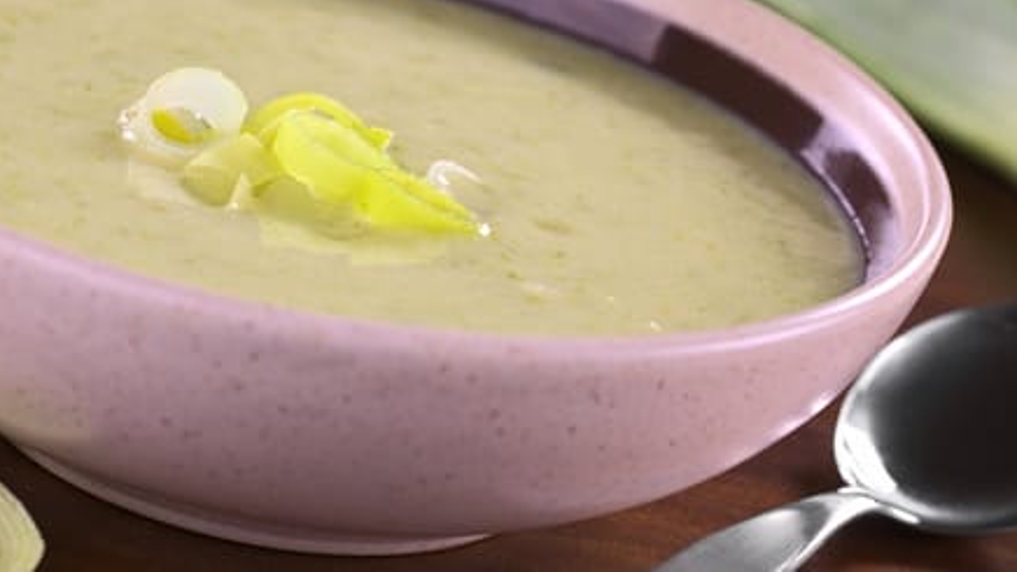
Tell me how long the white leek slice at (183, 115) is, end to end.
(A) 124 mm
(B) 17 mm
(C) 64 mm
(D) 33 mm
(B)

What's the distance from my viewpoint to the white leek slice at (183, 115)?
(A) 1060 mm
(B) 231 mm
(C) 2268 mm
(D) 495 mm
(D)

